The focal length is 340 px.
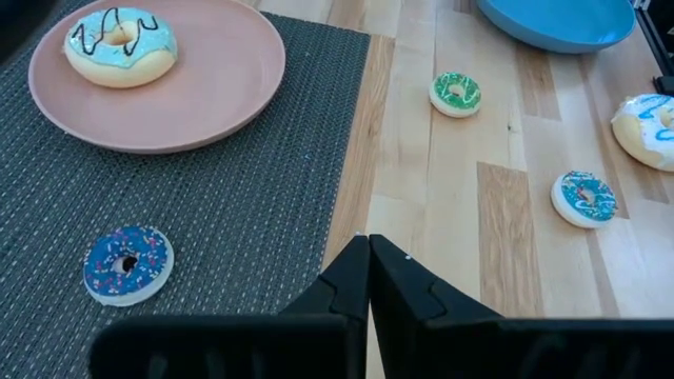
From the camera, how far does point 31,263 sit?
21.3cm

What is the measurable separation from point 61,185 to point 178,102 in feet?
0.343

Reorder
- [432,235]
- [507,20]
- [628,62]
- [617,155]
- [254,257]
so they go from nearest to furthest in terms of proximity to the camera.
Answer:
[254,257] → [432,235] → [617,155] → [507,20] → [628,62]

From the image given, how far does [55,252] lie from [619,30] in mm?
585

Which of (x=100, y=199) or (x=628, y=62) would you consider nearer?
(x=100, y=199)

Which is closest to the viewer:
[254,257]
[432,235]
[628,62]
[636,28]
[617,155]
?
[254,257]

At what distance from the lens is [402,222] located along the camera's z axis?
0.260m

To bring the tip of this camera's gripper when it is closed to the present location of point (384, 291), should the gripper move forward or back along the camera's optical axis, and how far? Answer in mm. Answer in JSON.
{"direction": "back", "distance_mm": 30}

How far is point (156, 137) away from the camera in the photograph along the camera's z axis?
0.262m

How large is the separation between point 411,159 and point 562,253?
0.139 m

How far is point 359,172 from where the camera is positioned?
27.9cm

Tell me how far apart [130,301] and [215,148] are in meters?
0.127

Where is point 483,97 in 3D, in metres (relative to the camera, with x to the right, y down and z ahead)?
(0.146, -0.096, 0.343)

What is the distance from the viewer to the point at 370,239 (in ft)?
0.335

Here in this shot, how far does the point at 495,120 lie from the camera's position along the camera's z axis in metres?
0.328

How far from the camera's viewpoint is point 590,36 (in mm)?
406

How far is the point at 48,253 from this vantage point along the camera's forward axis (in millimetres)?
217

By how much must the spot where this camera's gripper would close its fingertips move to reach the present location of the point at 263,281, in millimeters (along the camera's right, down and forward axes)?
(-60, 40, 116)

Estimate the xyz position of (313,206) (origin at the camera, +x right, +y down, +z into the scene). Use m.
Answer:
(-0.020, 0.011, 0.258)

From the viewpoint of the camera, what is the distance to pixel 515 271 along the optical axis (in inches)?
9.87

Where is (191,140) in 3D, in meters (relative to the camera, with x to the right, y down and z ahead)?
(-0.105, -0.037, 0.241)

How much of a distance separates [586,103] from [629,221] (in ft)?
0.456

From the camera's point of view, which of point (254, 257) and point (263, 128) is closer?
point (254, 257)

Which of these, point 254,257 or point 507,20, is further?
point 507,20

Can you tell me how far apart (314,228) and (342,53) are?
0.200 meters

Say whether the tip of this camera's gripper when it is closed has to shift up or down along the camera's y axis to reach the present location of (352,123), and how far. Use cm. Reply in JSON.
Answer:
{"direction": "up", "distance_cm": 8.0}

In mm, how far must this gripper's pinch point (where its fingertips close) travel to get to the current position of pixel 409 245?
149
